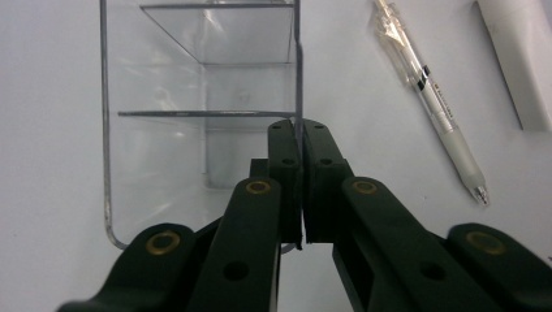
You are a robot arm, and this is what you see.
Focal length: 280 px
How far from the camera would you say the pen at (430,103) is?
~6.8 in

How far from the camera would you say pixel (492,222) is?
~7.1 in

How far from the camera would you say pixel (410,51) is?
~6.8 in

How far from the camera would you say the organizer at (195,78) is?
~7.4 in

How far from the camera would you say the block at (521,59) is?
~6.2 in

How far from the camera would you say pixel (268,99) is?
~7.3 in

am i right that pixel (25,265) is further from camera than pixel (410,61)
yes

